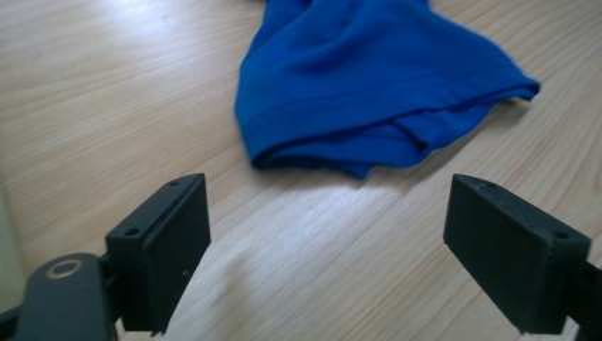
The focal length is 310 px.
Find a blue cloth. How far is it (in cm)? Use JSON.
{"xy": [372, 81], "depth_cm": 15.1}
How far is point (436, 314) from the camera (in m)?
0.119
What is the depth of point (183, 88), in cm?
17.8
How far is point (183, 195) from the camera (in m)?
0.083
